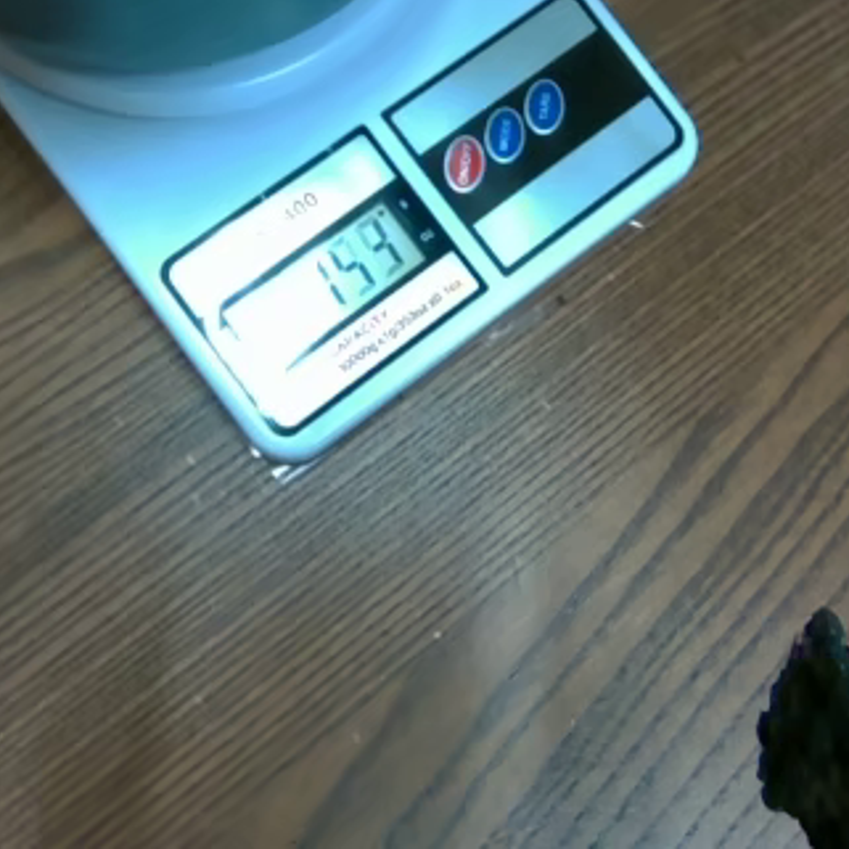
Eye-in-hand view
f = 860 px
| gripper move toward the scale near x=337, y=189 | 1.2 cm left, 1.6 cm up, 15.6 cm forward. |
